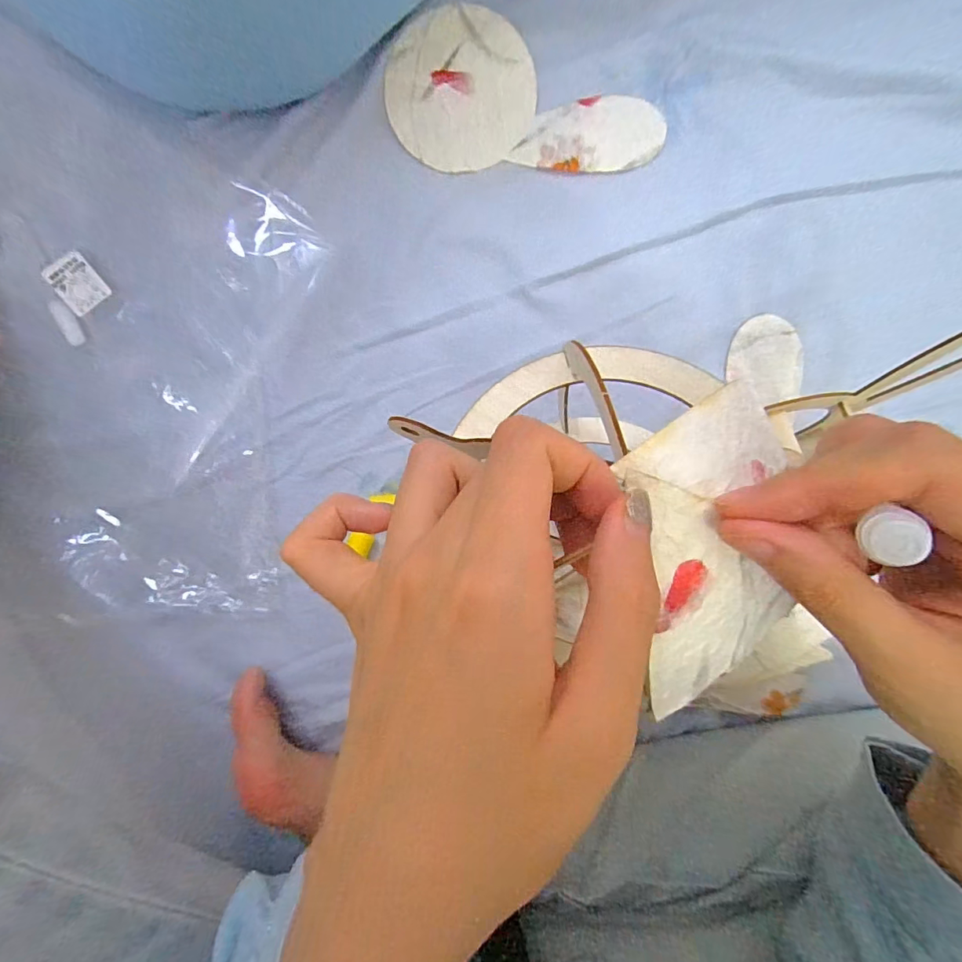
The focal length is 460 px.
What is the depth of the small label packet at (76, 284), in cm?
33.0
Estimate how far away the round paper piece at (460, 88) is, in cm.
33.7
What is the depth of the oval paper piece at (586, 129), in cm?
34.1
